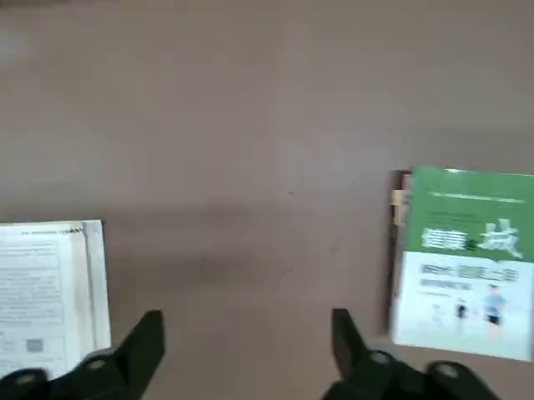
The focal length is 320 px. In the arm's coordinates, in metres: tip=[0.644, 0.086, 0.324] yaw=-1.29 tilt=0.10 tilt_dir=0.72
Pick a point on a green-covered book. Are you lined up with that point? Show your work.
Green-covered book: at (463, 267)
Going straight down, the gripper lands at: (272, 234)
Error right in the picture ≈ 0.250 m
Error up in the picture ≈ -0.038 m
Picture right, in the arm's axes = (cos(yaw), sin(yaw)) = (cos(-1.29), sin(-1.29)) = (0.277, -0.961)
Picture up, in the arm's axes = (-sin(yaw), cos(yaw)) = (0.961, 0.277)
Move = error right × picture right + error up × picture up = 0.250 × (0.277, -0.961) + (-0.038) × (0.961, 0.277) = (0.033, -0.251) m
New position = tip + move = (0.644, 0.086) + (0.033, -0.251) = (0.677, -0.165) m
Length of the move = √(0.033² + (-0.251)²) = 0.253 m
Lined up (within 0.02 m)? 0.253 ≥ 0.02, so no
